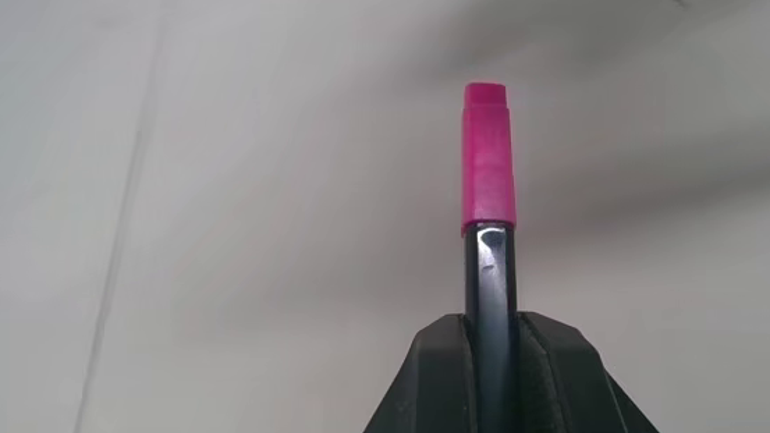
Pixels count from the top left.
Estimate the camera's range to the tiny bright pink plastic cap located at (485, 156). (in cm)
10.6 cm

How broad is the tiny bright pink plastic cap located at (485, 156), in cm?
1.0 cm

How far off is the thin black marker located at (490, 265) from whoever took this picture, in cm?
9.6 cm

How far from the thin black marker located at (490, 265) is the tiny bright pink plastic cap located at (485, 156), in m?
0.023 m

